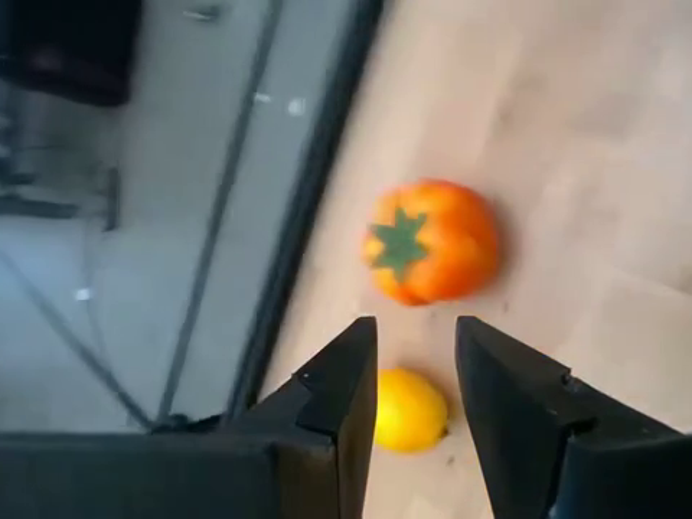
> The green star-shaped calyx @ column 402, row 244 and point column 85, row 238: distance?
roughly 8.3 ft
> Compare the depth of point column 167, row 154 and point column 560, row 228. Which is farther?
Point column 167, row 154 is the farther one.
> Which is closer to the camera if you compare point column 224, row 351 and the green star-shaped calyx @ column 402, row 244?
It's the green star-shaped calyx @ column 402, row 244.
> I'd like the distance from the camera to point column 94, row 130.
That's 7.7 ft.
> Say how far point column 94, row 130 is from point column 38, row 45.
Around 1.7 ft.
